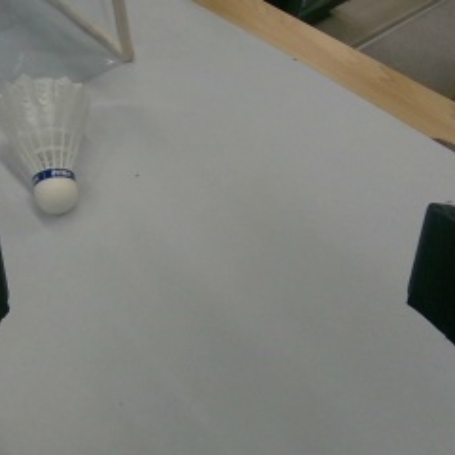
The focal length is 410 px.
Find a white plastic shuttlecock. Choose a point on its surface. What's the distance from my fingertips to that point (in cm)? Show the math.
Where the fingertips would meet: at (210, 251), depth ~ 11.2 cm
White plastic shuttlecock: at (42, 109), depth ~ 25.0 cm
Ahead = object depth - fingertip depth = 25.0 - 11.2 = 13.8 cm
Right of the fingertips ~ -9.1 cm
Down from the fingertips ~ -7.8 cm
Straight-line distance = sqrt(ahead**2 + right**2 + down**2) = sqrt(13.8**2 + (-9.1)**2 + (-7.8)**2) = 18.3 cm
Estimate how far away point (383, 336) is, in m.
0.227
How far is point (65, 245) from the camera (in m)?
0.249
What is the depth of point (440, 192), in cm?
29.4
